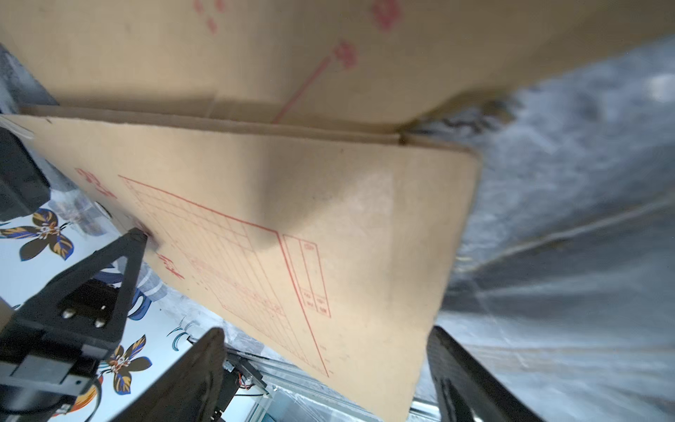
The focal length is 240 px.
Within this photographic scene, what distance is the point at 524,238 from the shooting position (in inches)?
2.67

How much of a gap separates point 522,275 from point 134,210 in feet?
0.919

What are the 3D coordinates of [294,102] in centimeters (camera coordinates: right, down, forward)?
(-1.0, -3.0, 7.4)

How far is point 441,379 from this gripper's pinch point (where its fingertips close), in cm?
4.2

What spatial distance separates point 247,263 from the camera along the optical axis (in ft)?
0.505

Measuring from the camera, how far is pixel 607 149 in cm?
4.9

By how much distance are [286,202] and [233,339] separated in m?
0.364

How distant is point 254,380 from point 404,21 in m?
0.514

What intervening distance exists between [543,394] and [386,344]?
6.7 centimetres

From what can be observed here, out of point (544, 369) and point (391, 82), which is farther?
point (544, 369)

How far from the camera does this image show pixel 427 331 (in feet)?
0.354

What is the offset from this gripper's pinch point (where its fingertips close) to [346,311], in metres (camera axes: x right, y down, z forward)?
(0.010, 0.004, 0.036)

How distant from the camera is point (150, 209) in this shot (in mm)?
191

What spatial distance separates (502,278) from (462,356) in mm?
27

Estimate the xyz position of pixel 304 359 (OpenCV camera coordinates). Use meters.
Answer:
(-0.022, 0.136, 0.225)

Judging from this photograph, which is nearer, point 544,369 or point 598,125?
point 598,125

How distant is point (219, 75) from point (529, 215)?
0.333 feet

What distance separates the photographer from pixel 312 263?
119 millimetres

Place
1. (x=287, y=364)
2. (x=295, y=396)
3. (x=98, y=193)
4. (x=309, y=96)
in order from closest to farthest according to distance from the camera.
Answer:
(x=309, y=96) → (x=98, y=193) → (x=287, y=364) → (x=295, y=396)

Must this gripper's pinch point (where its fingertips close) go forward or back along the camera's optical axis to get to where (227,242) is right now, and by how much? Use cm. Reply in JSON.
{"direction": "forward", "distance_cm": 5.2}

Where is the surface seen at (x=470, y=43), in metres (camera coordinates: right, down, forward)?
(0.030, -0.032, 0.050)

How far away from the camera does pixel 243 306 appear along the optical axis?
0.728 ft

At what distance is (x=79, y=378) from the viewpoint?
18.9cm

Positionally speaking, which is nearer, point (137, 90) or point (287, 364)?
point (137, 90)

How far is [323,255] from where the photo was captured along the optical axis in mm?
111

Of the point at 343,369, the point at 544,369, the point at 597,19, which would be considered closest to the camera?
the point at 597,19

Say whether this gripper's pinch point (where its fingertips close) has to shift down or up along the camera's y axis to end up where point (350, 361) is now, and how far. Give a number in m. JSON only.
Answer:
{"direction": "down", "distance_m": 0.054}
